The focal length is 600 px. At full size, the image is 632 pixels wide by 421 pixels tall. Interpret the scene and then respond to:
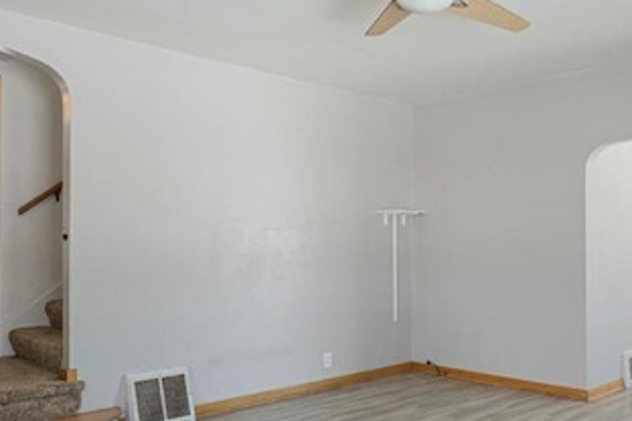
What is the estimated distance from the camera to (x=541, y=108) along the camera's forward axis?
5.08m

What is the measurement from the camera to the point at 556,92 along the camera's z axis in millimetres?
4971

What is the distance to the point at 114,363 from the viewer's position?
4476 millimetres

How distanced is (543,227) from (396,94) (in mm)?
1932

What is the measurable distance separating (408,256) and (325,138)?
150 cm

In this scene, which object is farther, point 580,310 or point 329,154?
point 329,154

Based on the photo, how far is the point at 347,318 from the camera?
566cm

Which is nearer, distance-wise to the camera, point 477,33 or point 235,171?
point 477,33

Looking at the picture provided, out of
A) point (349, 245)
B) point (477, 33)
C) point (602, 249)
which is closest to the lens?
point (477, 33)

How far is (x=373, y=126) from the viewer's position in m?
6.04

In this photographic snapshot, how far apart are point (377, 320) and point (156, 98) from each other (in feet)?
9.10

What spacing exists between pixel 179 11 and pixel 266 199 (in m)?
1.71

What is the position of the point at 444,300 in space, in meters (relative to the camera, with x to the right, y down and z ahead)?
(1.31, 0.91, 5.83)

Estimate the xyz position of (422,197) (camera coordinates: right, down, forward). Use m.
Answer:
(1.13, -0.13, 6.19)

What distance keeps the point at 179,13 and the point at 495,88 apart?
110 inches

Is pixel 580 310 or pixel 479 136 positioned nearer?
pixel 580 310

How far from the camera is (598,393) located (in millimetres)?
4581

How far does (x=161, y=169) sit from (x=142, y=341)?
127cm

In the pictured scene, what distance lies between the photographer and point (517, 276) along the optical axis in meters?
5.17

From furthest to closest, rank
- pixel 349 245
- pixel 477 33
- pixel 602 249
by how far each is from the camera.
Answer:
pixel 349 245, pixel 602 249, pixel 477 33

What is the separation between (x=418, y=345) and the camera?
6055mm

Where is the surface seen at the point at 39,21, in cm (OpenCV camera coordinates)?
(-168, -117, 441)

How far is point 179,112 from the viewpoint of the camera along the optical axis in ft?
16.1
